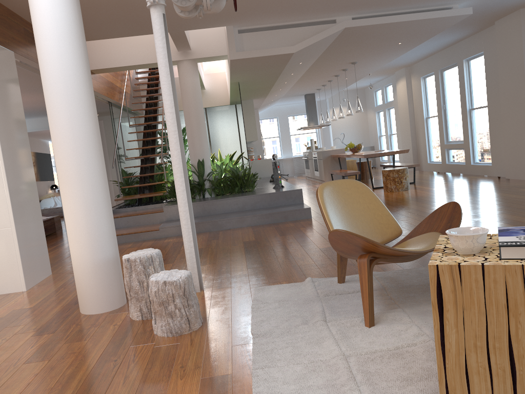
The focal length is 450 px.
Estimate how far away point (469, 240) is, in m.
1.69
